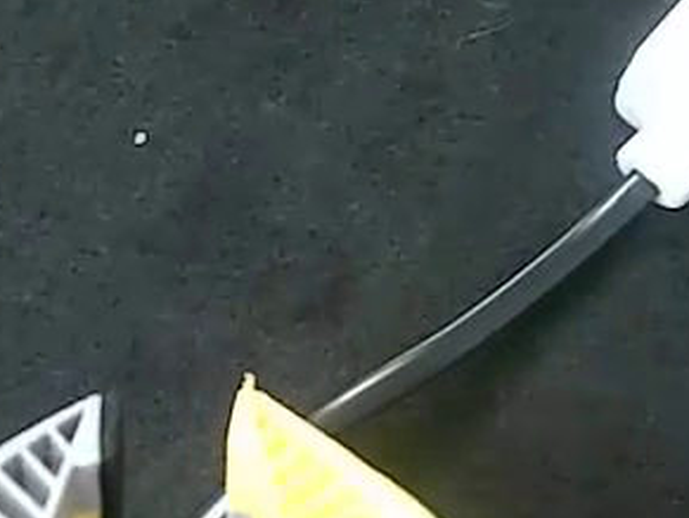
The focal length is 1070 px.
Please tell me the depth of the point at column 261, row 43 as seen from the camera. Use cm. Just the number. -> 18.6
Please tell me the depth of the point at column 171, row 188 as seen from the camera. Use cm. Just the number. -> 18.0
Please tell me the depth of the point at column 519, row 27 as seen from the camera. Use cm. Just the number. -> 18.6
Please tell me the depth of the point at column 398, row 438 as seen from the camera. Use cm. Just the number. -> 16.8
